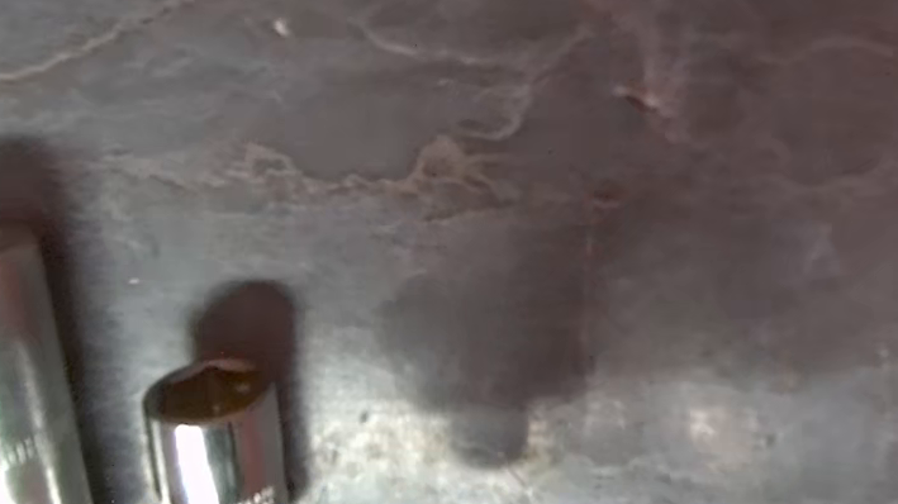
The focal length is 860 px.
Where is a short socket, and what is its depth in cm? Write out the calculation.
Pixel: (204, 407)
Edges: (157, 490), (285, 472)
Span in the image = sqrt((285 - 157)**2 + (490 - 472)**2) = 129 px
True span ~ 1.6 cm
Depth = focal length * true span / span in the image = 860 * 1.6 / 129 = 10.7 cm
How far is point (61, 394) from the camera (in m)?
0.113
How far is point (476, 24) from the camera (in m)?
0.107
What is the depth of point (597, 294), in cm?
11.7
